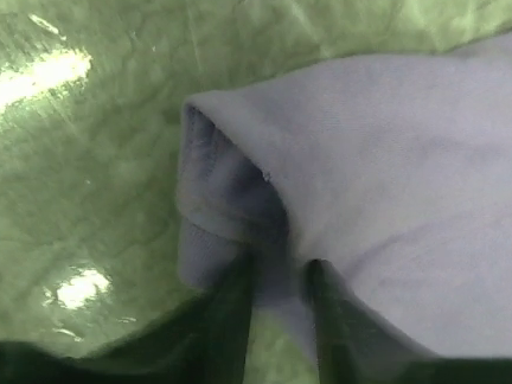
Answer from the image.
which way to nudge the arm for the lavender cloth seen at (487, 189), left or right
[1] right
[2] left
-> 1
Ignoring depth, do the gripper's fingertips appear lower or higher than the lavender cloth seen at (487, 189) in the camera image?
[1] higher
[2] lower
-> 2
